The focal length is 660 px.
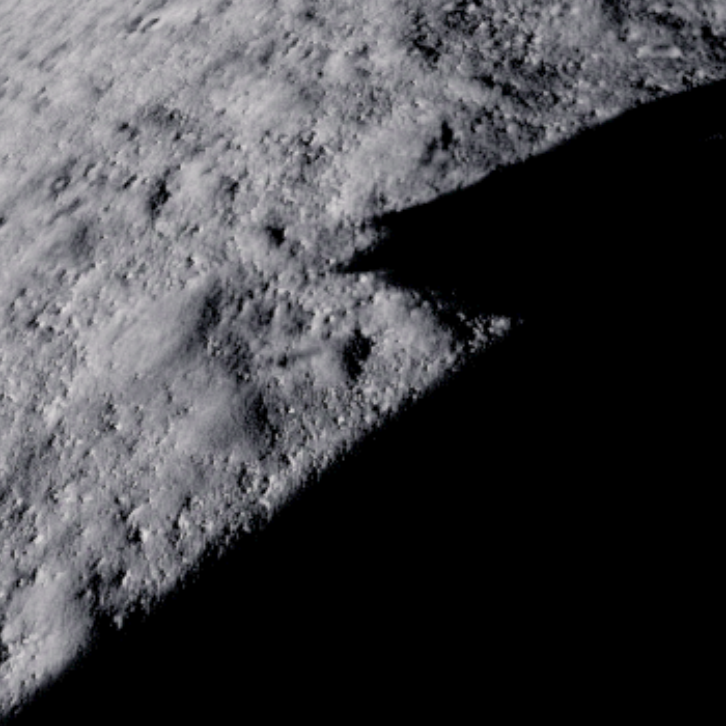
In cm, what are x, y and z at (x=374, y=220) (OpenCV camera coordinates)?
(13, -180, 811)

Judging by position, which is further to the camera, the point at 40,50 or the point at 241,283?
the point at 40,50

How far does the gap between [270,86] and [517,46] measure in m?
3.97

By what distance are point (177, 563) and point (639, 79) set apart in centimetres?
826

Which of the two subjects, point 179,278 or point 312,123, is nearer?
point 179,278

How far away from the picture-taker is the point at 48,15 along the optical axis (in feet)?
42.9

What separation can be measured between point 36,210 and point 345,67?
5.36m

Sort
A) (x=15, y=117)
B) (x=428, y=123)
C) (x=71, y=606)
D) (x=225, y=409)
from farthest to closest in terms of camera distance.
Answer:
(x=15, y=117)
(x=428, y=123)
(x=225, y=409)
(x=71, y=606)

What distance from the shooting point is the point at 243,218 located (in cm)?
849

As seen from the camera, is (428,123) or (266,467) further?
(428,123)

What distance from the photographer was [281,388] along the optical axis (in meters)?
6.71

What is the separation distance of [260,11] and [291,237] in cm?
652

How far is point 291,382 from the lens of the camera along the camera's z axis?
265 inches

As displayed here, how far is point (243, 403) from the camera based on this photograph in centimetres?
668

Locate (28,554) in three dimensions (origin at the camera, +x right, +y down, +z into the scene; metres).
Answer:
(-3.02, 1.68, 6.06)

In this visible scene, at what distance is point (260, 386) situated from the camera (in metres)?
6.78

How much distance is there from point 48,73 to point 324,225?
7.42 metres

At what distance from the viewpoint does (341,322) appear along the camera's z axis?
7128mm

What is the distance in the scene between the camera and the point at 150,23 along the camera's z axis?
12.2m

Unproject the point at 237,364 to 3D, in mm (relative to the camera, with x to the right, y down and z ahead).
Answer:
(-1349, -25, 7032)

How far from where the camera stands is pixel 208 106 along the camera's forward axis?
10.2 metres

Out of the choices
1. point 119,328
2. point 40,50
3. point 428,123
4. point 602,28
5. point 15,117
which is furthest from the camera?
point 40,50

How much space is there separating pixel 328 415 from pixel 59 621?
280 cm
